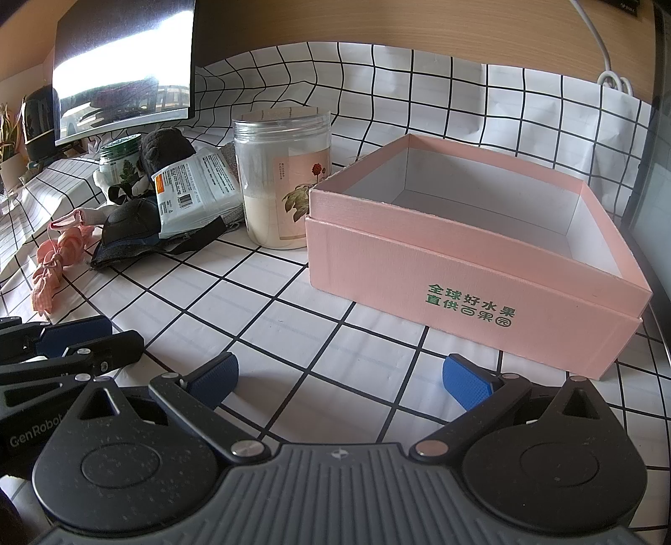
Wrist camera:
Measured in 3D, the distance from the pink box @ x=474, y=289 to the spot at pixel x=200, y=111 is 53.6 cm.
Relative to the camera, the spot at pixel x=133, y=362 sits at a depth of 14.9 cm.
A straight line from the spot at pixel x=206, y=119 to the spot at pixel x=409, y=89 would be 34.8 cm long.
